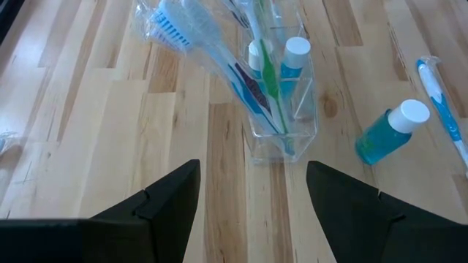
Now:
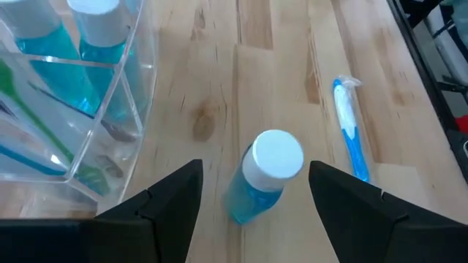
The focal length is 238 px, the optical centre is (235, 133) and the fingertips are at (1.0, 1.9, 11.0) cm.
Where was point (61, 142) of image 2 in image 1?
[284, 120]
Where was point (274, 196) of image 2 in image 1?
[407, 137]
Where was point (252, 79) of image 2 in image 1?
[354, 71]
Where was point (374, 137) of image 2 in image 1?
[458, 99]
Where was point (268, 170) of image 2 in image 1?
[411, 120]
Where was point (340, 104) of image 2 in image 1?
[426, 78]
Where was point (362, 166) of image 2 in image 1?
[452, 121]
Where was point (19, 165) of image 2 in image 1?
[271, 129]
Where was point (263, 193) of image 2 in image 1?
[402, 135]
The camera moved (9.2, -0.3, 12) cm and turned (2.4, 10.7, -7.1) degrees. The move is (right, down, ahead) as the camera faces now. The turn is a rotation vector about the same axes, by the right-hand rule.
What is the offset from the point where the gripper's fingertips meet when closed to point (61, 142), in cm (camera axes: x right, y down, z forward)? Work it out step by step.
Match in image 1: (284, 120)
Lens distortion: small
Without the rotation = (284, 120) rotated by (-2.4, -10.7, 7.1) degrees = (240, 133)
Shift in x = 240 - 61 = 179 px
Pixels from centre = 240 - 235 = 5 px
Depth = (focal length × move right - pixels from centre × move ahead) / shift = (238 × 9.2 - 5 × 12) / 179 = (2189.6 - 60) / 179 = 2129.6 / 179 = 11.9 cm
Right of the camera = (x - centre x) × depth / focal length = (61 - 235) × 11.9 / 238 = -8.7 cm
Down from the camera = (y - centre y) × depth / focal length = (142 - 133) × 11.9 / 238 = 0.5 cm
From the fingertips = (right, down, depth) - fingertips = (-8.7, 0.5, 11.9) - (1.0, 1.9, 11.0) = (-9.7, -1.4, 0.9) cm
Between the fingers? no
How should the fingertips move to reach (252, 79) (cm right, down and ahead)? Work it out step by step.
Match in image 1: (354, 71)
Lens distortion: small
Without the rotation = (354, 71) rotated by (-2.4, -10.7, 7.1) degrees = (307, 97)
Shift in x = 307 - 252 = 55 px
Pixels from centre = 307 - 235 = 72 px
Depth = (focal length × move right - pixels from centre × move ahead) / shift = (238 × 9.2 - 72 × 12) / 55 = (2189.6 - 864) / 55 = 1325.6 / 55 = 24.1 cm
Right of the camera = (x - centre x) × depth / focal length = (252 - 235) × 24.1 / 238 = 1.7 cm
Down from the camera = (y - centre y) × depth / focal length = (79 - 133) × 24.1 / 238 = -5.5 cm
From the fingertips = (right, down, depth) - fingertips = (1.7, -5.5, 24.1) - (1.0, 1.9, 11.0) = (0.7, -7.4, 13.1) cm
Between the fingers? no
